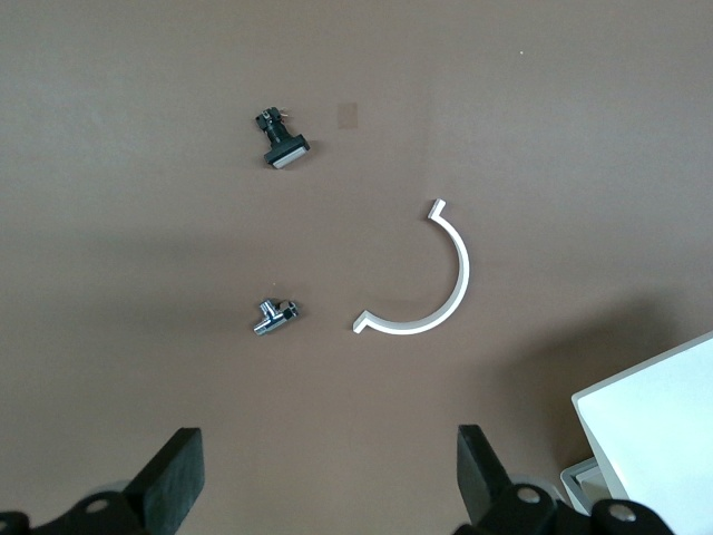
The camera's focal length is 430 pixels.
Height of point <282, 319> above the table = 1.7 cm
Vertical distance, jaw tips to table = 38.6 cm
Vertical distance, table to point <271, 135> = 1.8 cm
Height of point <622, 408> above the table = 14.5 cm
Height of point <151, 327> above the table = 0.0 cm
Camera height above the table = 53.4 cm
